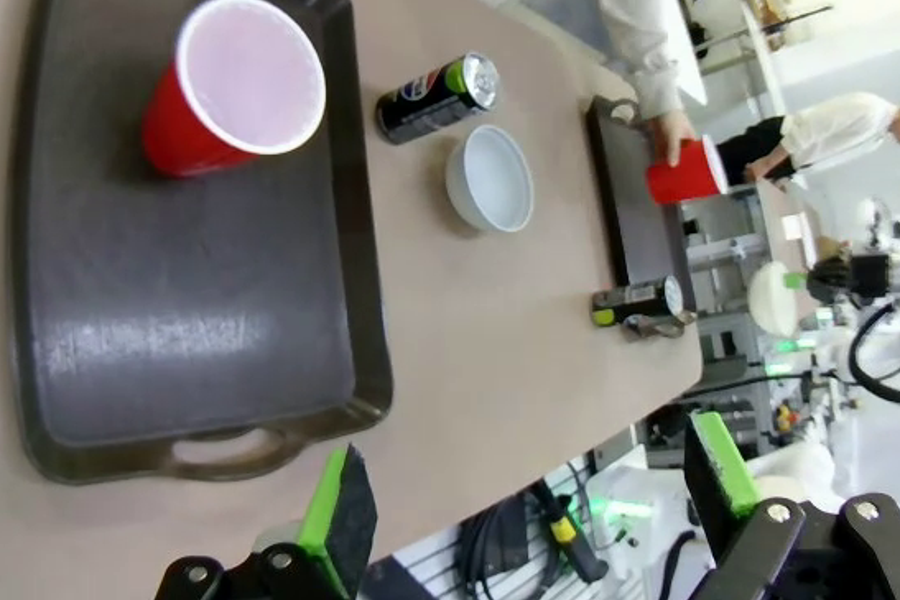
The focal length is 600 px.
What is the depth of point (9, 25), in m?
0.273
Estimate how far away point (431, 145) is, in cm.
60.1
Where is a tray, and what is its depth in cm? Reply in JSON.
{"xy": [206, 306], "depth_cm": 36.5}
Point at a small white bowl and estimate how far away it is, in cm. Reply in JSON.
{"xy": [487, 170], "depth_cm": 63.3}
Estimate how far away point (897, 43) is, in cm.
323.8
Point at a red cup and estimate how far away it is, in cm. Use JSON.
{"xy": [700, 178], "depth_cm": 96.2}
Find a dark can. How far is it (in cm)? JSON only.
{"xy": [458, 91], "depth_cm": 48.2}
